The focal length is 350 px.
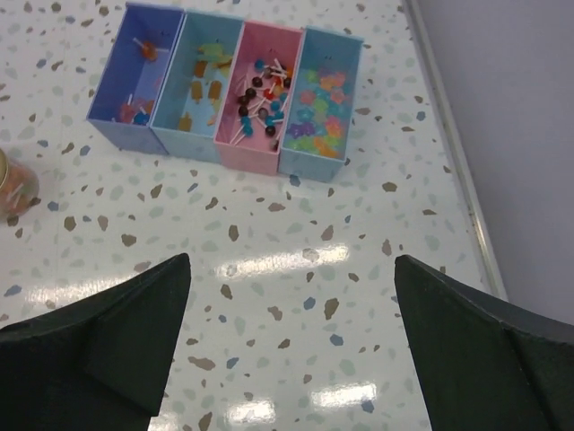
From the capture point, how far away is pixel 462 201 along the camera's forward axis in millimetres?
458

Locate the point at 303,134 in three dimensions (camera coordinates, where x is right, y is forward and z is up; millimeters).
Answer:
(12, 461, 113)

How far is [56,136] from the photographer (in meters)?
0.463

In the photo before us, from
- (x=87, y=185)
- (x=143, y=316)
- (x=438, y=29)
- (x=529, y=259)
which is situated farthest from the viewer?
(x=438, y=29)

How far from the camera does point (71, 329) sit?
0.239 feet

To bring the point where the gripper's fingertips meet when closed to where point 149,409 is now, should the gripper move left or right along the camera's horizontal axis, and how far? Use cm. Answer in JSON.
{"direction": "left", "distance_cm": 4.4}

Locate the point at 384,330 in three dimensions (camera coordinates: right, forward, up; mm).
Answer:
(105, 409, -128)

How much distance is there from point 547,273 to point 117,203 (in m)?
0.516

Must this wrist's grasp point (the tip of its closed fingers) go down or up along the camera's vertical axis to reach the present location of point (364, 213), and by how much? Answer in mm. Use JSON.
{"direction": "up", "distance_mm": 28}

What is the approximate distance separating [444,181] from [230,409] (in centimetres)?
37.9

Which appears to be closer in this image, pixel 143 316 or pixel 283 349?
pixel 143 316

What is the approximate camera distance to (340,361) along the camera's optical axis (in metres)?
0.398

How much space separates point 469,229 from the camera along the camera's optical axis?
447mm

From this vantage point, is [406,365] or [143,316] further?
[406,365]

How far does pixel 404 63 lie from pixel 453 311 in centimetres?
49.9

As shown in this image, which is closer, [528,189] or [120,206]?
[528,189]

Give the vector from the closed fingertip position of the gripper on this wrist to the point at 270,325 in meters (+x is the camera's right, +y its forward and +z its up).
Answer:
(-0.026, 0.257, -0.102)

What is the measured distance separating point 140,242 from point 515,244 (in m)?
0.464

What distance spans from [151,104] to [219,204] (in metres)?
0.166

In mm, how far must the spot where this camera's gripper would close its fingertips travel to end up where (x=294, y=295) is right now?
276

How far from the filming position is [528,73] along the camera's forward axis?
384mm

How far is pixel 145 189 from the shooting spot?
447 millimetres

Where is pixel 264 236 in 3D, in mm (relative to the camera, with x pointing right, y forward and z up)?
(-37, 435, -19)

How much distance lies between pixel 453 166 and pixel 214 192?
1.042 ft

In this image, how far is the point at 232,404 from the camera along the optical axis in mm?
383

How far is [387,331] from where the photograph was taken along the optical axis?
40.9 cm

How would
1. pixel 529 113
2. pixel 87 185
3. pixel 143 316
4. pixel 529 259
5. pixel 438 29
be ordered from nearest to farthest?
1. pixel 143 316
2. pixel 529 113
3. pixel 529 259
4. pixel 87 185
5. pixel 438 29
